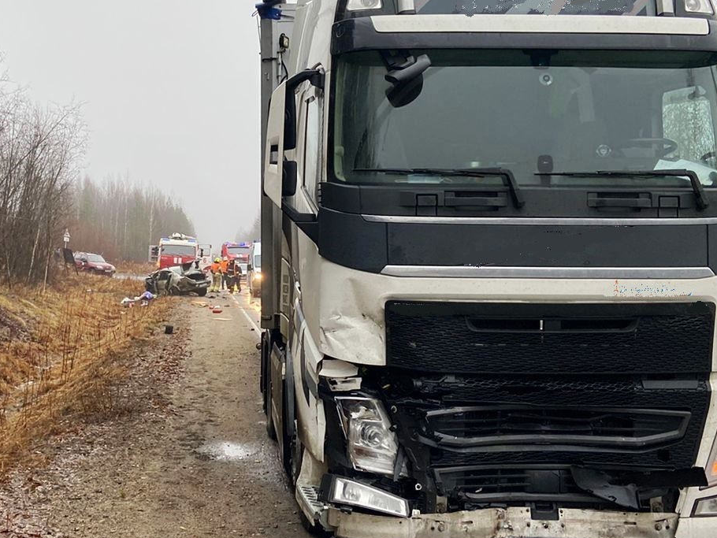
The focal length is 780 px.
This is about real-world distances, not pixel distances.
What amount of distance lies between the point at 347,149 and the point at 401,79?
462 millimetres

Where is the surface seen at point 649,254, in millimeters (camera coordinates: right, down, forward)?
(1411, -75, 3967)

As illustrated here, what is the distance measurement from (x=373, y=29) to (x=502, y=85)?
747 mm

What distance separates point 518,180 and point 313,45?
1751mm

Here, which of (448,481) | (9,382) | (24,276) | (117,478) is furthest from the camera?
(24,276)

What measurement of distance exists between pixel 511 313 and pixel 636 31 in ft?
5.54

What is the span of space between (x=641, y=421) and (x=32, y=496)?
427 centimetres

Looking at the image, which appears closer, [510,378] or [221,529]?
[510,378]

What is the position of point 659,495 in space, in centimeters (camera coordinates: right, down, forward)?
(148, 112, 409)

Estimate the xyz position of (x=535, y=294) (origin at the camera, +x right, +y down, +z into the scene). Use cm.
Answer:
(85, 12, 389)

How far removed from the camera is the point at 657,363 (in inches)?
157

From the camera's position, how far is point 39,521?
5137mm

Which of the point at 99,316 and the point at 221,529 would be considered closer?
the point at 221,529

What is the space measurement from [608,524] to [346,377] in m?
1.46

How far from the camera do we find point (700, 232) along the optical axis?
403cm

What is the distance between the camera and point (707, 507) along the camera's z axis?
4109 millimetres

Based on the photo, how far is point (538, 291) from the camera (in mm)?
3893

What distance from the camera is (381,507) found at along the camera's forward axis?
386cm

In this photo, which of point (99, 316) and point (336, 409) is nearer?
point (336, 409)

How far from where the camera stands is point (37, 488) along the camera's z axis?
5.89m

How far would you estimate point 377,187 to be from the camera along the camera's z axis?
4008 mm

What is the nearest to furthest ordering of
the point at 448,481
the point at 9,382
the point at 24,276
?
the point at 448,481 < the point at 9,382 < the point at 24,276

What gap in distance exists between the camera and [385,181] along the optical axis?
4043 millimetres
